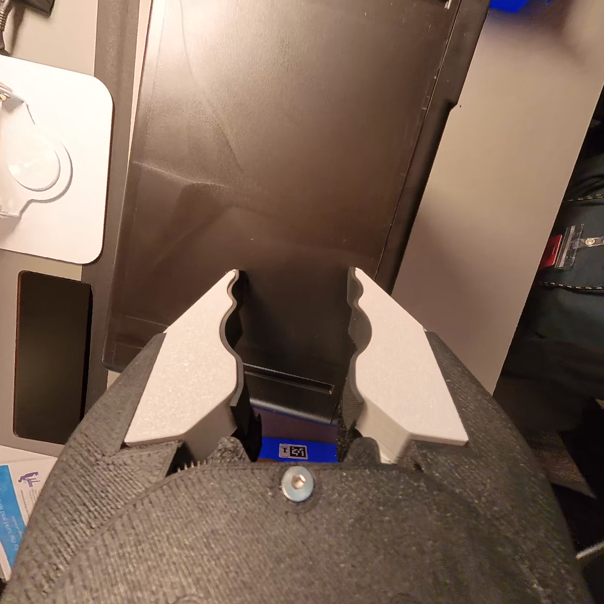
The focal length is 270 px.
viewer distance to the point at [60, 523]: 4.7 cm
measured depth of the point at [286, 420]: 40.1 cm
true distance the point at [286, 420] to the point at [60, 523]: 38.1 cm
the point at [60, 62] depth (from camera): 31.7 cm
